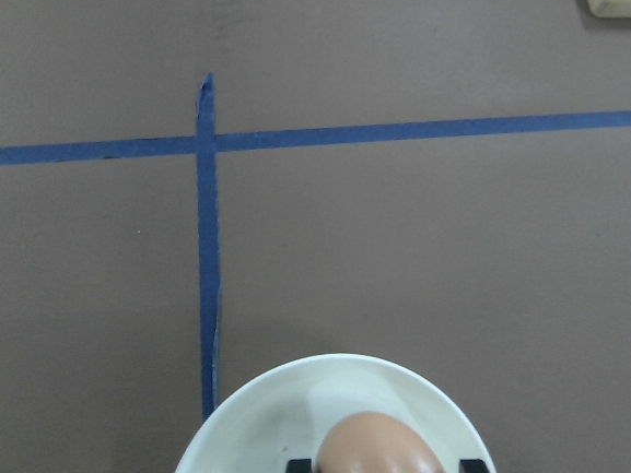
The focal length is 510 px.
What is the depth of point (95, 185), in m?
0.249
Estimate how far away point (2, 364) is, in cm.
22.1
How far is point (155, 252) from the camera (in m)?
0.243
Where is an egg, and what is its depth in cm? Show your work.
Position in the image: (367, 442)
Edge pixels: (322, 442), (425, 442)
Size in the image = 425 − 322 = 103 px
Physical size ≈ 3.8 cm
Distance = focal length × physical size ÷ size in the image = 510 × 3.8 ÷ 103 = 18.8 cm
